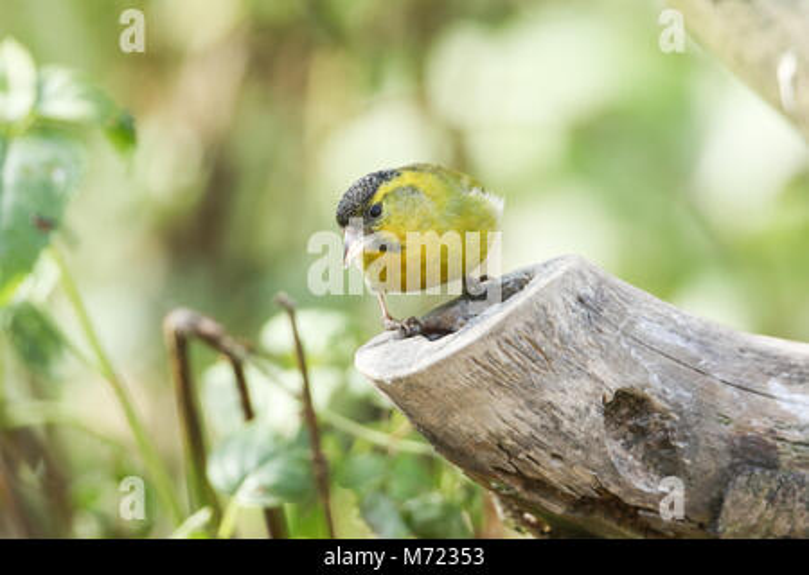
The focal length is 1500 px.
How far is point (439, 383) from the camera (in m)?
0.41
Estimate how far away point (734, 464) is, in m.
0.43
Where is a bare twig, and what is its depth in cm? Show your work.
Location: (310, 415)
Opposite edges: (284, 293), (333, 538)
Size in pixels = sqrt((333 - 284)^2 + (538 - 293)^2) = 250 px
Real size: about 7.9 cm
Distance from the camera = focal length * real size / size in pixels = 1500 * 7.9 / 250 = 47.4 cm
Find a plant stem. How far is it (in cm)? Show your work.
Location: (119, 394)
Opposite edges: (51, 247), (180, 520)
Size in pixels = sqrt((180 - 51)^2 + (520 - 247)^2) = 302 px
Real size: about 10.3 cm
Distance from the camera = focal length * real size / size in pixels = 1500 * 10.3 / 302 = 51.2 cm
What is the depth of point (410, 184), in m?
0.51
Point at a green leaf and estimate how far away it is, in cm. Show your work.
Location: (261, 468)
Opposite edges: (209, 460), (311, 475)
Size in pixels = sqrt((311 - 209)^2 + (475 - 460)^2) = 103 px
Real size: about 3.3 cm
Distance from the camera = focal length * real size / size in pixels = 1500 * 3.3 / 103 = 48.1 cm
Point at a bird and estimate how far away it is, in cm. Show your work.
Location: (417, 230)
Opposite edges: (344, 248), (502, 211)
Size in pixels = sqrt((502 - 344)^2 + (248 - 211)^2) = 162 px
Real size: about 5.4 cm
Distance from the camera = focal length * real size / size in pixels = 1500 * 5.4 / 162 = 50.0 cm
